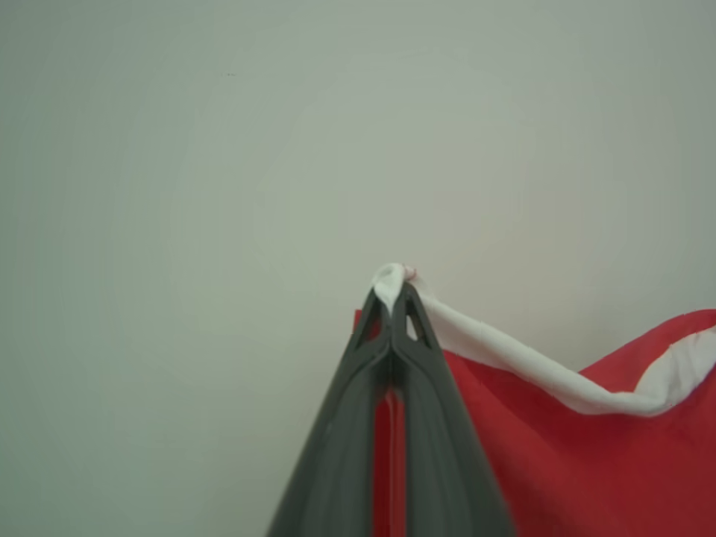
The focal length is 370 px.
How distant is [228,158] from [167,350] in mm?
174

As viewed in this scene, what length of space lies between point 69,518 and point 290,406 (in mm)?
162

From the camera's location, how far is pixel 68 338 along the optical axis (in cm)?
24.1

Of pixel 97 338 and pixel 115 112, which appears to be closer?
pixel 97 338

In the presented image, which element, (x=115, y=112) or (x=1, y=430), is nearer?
(x=1, y=430)

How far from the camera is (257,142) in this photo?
13.19 inches

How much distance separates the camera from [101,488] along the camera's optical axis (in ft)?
0.82

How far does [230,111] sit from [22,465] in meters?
0.30

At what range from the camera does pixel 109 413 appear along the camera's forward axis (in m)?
0.24

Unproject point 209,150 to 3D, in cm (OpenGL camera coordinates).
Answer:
(-13.2, 10.5, -32.8)

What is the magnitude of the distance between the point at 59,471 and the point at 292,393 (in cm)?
15.6

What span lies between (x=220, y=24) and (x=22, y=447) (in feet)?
1.17

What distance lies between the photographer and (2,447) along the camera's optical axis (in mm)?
232

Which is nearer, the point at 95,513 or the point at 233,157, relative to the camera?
the point at 95,513

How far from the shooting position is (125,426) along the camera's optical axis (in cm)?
24.9

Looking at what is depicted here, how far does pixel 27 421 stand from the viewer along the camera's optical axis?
0.23 m

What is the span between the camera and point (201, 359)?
253 millimetres

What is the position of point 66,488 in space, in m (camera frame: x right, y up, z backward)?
(-0.193, -0.146, -0.245)

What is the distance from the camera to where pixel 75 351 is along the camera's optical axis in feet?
0.78

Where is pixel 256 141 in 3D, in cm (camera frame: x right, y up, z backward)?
(-9.3, 11.6, -33.5)

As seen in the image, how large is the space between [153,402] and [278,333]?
0.09 m
